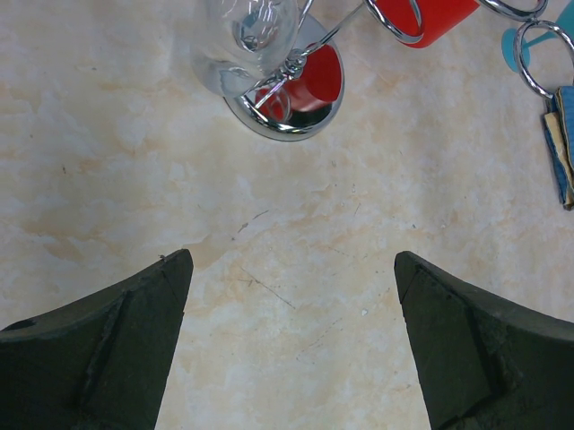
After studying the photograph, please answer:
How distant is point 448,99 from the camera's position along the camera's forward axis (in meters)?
0.50

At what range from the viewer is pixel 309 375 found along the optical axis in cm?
37.1

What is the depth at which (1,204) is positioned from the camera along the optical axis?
26.6 centimetres

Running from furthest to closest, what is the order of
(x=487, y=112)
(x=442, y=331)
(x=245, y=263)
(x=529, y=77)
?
(x=529, y=77)
(x=487, y=112)
(x=245, y=263)
(x=442, y=331)

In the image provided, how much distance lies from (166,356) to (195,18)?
333 millimetres

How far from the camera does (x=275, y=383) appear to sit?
1.160ft

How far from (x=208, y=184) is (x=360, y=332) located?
24.0 centimetres

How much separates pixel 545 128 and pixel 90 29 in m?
0.68

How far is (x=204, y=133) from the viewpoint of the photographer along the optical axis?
339 mm

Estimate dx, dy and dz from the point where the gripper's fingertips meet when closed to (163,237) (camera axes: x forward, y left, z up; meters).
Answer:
(0.167, 0.117, -0.001)

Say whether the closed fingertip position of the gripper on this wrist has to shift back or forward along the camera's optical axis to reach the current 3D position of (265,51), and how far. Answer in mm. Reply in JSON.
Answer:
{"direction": "forward", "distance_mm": 76}

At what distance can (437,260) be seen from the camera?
465 mm

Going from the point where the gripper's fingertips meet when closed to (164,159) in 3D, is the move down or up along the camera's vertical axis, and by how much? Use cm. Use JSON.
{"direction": "up", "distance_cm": 7.1}

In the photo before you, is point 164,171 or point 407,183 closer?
point 164,171

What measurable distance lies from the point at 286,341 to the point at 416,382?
0.20 m

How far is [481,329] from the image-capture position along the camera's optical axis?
8.1cm

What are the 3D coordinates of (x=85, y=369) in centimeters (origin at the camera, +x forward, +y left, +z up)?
(7.5, 4.5, -3.3)

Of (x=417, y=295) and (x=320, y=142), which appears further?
(x=320, y=142)

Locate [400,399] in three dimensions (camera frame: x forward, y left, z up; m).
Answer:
(0.423, -0.133, -0.225)

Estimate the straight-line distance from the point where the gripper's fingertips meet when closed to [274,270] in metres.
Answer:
0.22

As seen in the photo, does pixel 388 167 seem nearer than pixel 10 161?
No

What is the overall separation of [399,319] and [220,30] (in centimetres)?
37.0

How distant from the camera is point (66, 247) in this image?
0.28 m

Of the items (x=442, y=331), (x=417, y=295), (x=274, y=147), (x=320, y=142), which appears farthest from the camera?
(x=320, y=142)

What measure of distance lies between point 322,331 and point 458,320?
30.6 cm

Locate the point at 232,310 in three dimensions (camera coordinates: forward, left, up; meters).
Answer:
(0.340, 0.057, -0.092)

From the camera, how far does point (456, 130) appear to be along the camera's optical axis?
50.0cm
